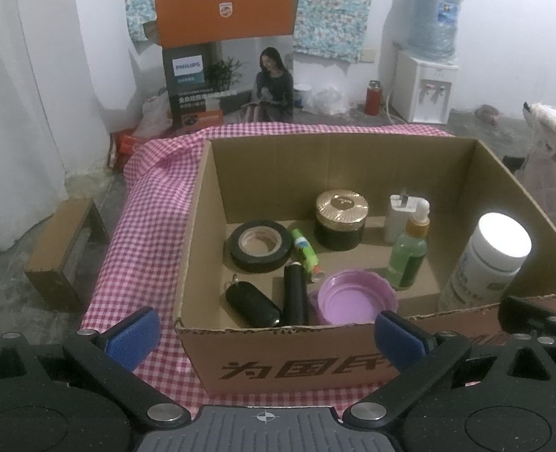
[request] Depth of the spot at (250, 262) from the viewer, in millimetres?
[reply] ~325 mm
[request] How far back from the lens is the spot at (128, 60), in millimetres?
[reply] ~1445 mm
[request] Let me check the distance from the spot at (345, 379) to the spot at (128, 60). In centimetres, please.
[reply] ~172.0 cm
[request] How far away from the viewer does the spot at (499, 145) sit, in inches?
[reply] ~60.7 in
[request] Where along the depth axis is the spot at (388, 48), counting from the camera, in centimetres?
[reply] ~158.9 cm
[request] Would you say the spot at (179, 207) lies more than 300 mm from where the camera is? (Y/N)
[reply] Y
